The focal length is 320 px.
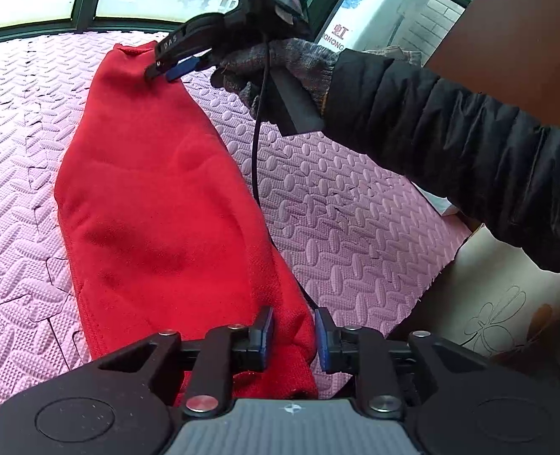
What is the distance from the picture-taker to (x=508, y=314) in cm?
34.2

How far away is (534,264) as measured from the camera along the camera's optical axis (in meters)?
0.332

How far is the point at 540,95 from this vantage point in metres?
0.374

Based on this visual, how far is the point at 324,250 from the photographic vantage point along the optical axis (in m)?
0.316

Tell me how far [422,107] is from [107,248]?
26.9 centimetres

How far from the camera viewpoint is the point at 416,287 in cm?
33.9

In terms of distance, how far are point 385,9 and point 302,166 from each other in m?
0.922

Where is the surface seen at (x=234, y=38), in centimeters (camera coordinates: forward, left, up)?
(24.8, 4.3, 17.3)

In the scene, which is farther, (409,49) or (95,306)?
(409,49)

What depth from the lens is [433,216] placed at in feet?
1.589

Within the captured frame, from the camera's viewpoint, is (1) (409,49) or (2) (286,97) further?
(1) (409,49)

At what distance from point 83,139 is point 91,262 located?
125mm

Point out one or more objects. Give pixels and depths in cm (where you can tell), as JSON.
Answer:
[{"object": "brown cabinet", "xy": [545, 26]}, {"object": "cable", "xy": [255, 143]}, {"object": "pink foam mat", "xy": [355, 216], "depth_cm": 38.2}, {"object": "cardboard sheet", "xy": [502, 312], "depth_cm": 35.5}, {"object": "red knit garment", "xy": [157, 202], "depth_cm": 22.6}]

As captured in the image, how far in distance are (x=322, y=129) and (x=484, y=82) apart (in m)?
0.421

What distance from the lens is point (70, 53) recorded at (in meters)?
0.386

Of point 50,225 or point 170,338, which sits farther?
point 50,225

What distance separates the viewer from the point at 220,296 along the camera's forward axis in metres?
0.192

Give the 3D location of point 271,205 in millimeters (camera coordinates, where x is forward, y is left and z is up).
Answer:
(331, 9, 23)
